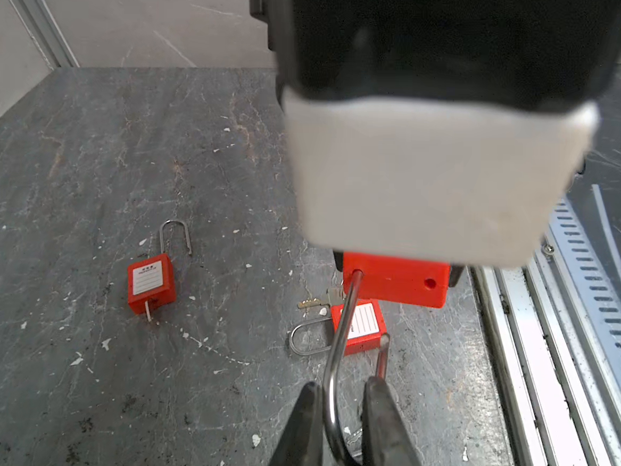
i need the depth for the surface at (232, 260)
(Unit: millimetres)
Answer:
405 mm
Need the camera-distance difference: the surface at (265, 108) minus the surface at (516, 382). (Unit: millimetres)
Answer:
282 mm
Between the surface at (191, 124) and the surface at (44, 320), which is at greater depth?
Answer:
the surface at (191, 124)
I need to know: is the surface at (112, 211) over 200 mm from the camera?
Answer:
yes
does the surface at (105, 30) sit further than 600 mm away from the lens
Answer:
yes
